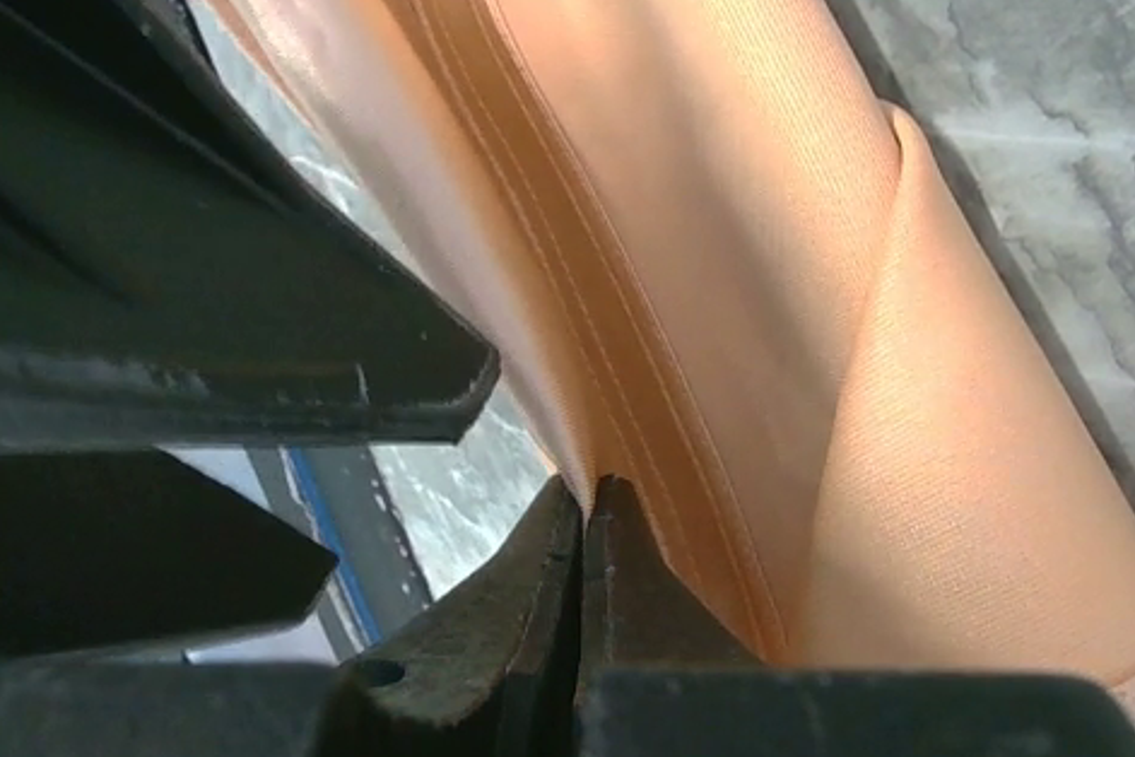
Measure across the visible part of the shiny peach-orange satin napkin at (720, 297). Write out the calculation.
Actual size ≈ 6.5 cm
Edges: (543, 440), (919, 138)
Size in the image = √((919 − 543)² + (440 − 138)²) = 482 px
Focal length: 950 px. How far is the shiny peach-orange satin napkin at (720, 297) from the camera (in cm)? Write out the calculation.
Distance from the camera = focal length × actual size / size in the image = 950 × 6.5 / 482 = 12.8 cm
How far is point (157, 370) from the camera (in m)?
0.076
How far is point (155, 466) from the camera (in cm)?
13.4
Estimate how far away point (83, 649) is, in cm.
11.5
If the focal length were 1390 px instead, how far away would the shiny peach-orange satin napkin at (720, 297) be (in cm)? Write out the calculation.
Distance from the camera = focal length × actual size / size in the image = 1390 × 6.5 / 482 = 18.7 cm
